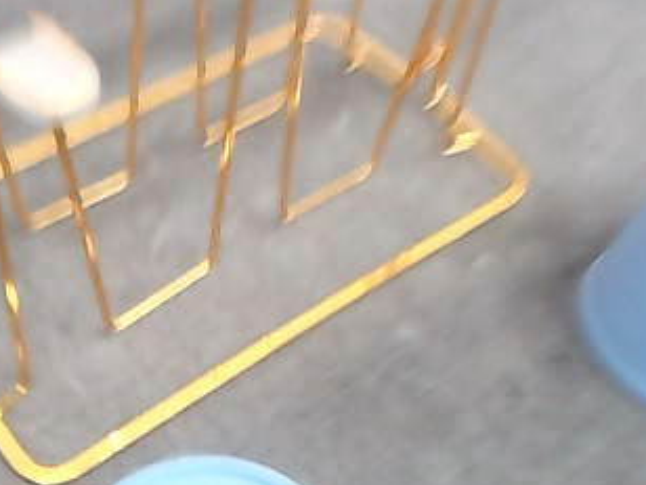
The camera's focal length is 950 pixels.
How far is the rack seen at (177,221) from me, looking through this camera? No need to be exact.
36 centimeters.
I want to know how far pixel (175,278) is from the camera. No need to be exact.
Approximately 35 centimeters.
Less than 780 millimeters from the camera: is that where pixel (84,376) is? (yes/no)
yes
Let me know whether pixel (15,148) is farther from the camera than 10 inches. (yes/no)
yes
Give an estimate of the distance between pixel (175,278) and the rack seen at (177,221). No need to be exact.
Roughly 3 centimeters in a straight line.
